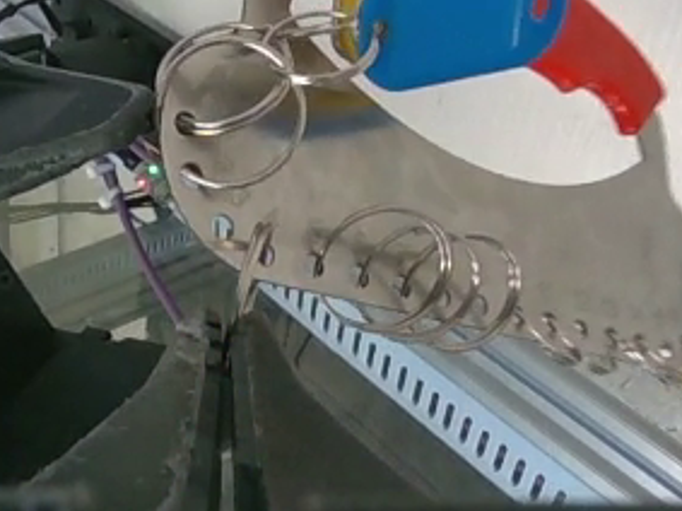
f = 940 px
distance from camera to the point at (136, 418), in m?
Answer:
0.095m
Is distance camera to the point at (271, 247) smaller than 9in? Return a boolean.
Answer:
True
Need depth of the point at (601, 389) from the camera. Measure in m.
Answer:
0.414m
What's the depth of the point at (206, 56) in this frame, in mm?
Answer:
153mm
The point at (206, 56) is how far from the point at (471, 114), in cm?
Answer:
27.1cm
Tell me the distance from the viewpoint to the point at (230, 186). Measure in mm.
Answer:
151mm
